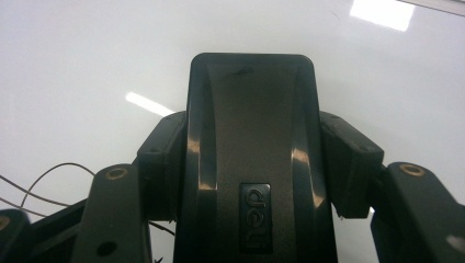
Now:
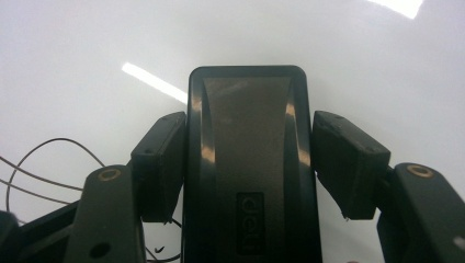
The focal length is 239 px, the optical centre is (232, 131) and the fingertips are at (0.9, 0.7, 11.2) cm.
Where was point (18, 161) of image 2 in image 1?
[28, 186]
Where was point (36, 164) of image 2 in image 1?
[46, 189]
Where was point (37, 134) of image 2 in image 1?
[46, 160]
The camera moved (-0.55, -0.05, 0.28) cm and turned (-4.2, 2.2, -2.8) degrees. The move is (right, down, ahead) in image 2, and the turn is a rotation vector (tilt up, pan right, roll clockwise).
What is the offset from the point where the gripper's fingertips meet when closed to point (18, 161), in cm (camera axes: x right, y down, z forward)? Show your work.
Same point in image 1: (28, 186)
Lens distortion: small
Corrected for the turn = (28, 186) rotated by (4.2, -2.2, 2.8) degrees = (12, 159)
Shift in x = 12 - 18 = -6 px, too small to triangulate
Depth ≈ 12.9 cm
Right of the camera ≈ -11.7 cm
Down from the camera ≈ 1.7 cm
Offset = (right, down, depth) - fingertips = (-11.7, 1.7, 12.9) - (0.9, 0.7, 11.2) = (-12.6, 1.0, 1.7) cm
Would closing now pinch that exact spot? no
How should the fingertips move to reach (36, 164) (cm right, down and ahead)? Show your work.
Same point in image 1: (46, 189)
Lens distortion: small
Corrected for the turn = (46, 189) rotated by (4.2, -2.2, 2.8) degrees = (31, 163)
Shift in x = 31 - 36 = -5 px, too small to triangulate
Depth ≈ 12.8 cm
Right of the camera = (x - centre x) · depth / focal length = (36 - 232) · 12.8 / 239 = -10.5 cm
Down from the camera = (y - centre y) · depth / focal length = (164 - 131) · 12.8 / 239 = 1.8 cm
Offset = (right, down, depth) - fingertips = (-10.5, 1.8, 12.8) - (0.9, 0.7, 11.2) = (-11.4, 1.1, 1.6) cm
Would closing now pinch that exact spot? no
